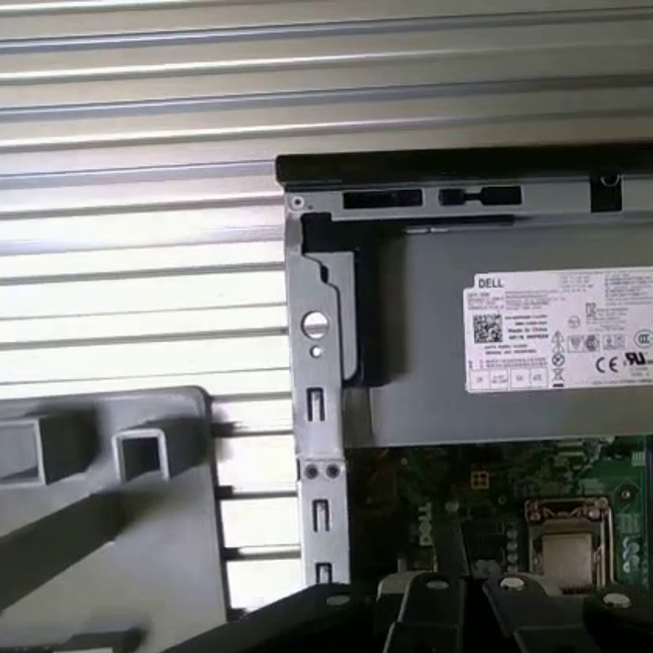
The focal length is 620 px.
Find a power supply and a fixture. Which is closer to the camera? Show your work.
Power supply: pixel (538, 350), depth ≈ 22.2 cm
Fixture: pixel (73, 515), depth ≈ 33.9 cm
Compare the depths: 22.2 < 33.9
Answer: power supply
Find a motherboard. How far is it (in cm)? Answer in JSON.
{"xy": [569, 484], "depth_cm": 36.9}
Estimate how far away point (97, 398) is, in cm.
37.4
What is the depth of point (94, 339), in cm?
37.6
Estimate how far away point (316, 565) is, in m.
0.21
